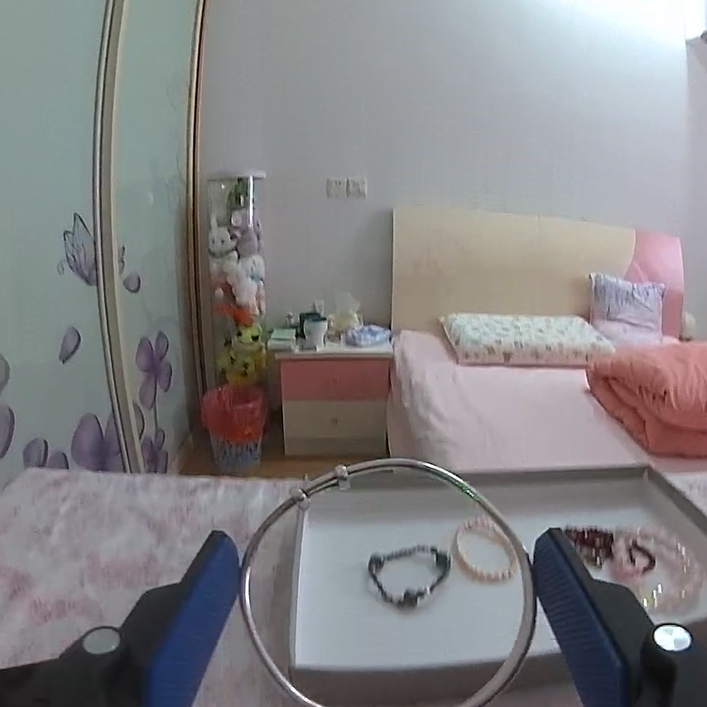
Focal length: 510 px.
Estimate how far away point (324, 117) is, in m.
1.916
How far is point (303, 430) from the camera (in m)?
2.029
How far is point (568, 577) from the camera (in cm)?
9.2
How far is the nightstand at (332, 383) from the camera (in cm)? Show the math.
True span ≈ 44.3 cm
Opposite edges: (332, 345), (332, 454)
Span in pixels = 454 − 345 = 109 px
Distance from the camera = focal length × true span ÷ span in pixels = 510 × 44.3 ÷ 109 = 207.3 cm
